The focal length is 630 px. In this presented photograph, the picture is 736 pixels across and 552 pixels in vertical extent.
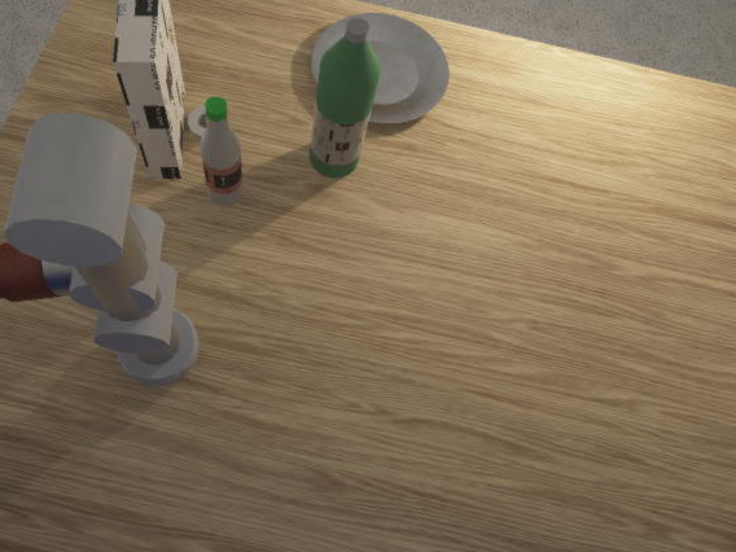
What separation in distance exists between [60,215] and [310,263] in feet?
1.93

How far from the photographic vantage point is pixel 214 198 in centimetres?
102.0

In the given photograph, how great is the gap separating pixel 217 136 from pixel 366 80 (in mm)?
225

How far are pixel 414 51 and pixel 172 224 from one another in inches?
22.83

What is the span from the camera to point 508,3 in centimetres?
220.0

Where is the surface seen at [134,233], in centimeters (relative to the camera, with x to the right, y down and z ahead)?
(-22.1, -4.0, 57.6)

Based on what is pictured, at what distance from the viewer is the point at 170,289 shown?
0.75m

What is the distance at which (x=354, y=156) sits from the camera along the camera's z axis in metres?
1.05

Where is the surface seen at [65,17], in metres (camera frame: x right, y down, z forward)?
(-0.572, -0.489, 1.136)

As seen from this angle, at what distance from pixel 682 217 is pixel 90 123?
3.417 feet

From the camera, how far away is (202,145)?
905mm

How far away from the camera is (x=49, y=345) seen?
0.91 metres

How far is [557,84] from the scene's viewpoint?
1.25m

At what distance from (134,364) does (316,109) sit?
469 mm

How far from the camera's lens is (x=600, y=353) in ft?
3.41

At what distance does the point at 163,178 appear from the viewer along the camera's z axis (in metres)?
1.03

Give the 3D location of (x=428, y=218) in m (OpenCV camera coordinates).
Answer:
(0.102, -0.101, 1.087)
